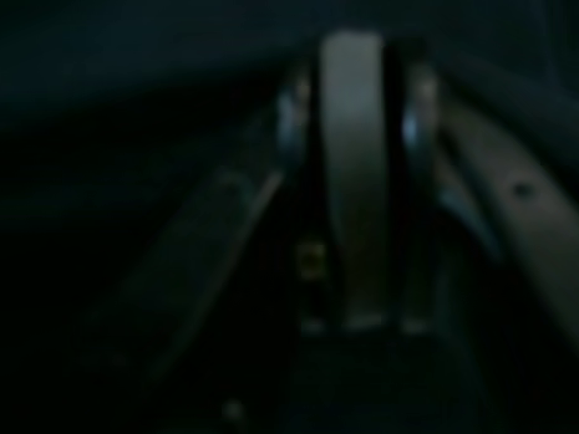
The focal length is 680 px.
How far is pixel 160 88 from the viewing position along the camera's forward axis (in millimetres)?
187

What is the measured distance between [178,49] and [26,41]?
0.140 ft

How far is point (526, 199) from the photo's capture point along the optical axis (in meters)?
0.077

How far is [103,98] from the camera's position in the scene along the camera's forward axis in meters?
0.187

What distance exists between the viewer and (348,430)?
18.5 centimetres

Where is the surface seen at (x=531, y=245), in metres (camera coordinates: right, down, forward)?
(0.025, 0.003, 0.070)

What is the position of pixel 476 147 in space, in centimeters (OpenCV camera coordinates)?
(2.4, -0.9, 8.7)

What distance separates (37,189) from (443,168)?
12.9 centimetres

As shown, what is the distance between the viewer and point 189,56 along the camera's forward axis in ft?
0.628

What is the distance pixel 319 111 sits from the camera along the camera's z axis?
99mm

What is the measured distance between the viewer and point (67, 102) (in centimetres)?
18.7

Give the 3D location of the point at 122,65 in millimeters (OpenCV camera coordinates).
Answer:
(-45, -42, 192)

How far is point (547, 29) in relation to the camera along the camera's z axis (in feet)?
0.688

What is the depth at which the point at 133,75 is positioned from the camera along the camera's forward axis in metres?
0.190

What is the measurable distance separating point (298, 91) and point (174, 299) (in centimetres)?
4.3
